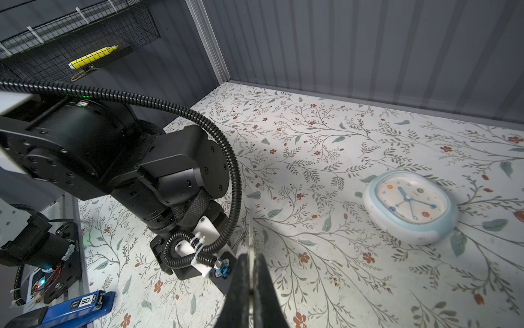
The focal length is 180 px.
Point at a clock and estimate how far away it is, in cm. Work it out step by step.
Position in the image: (410, 207)
Edges: (393, 236), (427, 179)
Apparent size = √((427 − 393)² + (236 − 179)²) = 66 px
Physical size ≈ 10.1 cm
Distance = focal length × physical size ÷ apparent size = 180 × 10.1 ÷ 66 = 27.5 cm
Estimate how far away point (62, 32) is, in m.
0.52
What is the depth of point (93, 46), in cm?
57.1
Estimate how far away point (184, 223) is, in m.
0.21
